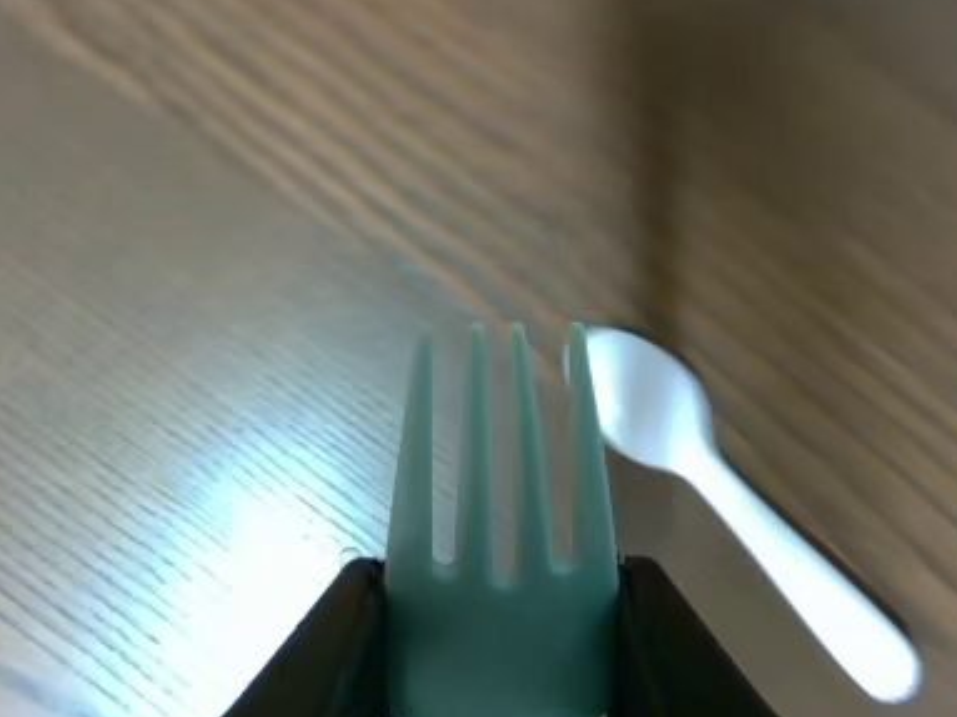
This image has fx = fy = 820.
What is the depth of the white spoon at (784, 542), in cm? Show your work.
Actual size ≈ 16.3 cm
Endpoints: (588, 347), (919, 677)
Apparent size = √((919 − 588)² + (677 − 347)²) = 467 px
Distance from the camera = focal length × actual size ÷ apparent size = 820 × 16.3 ÷ 467 = 28.6 cm
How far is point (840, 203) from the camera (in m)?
0.263
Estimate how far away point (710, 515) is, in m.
0.272
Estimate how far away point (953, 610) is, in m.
0.275
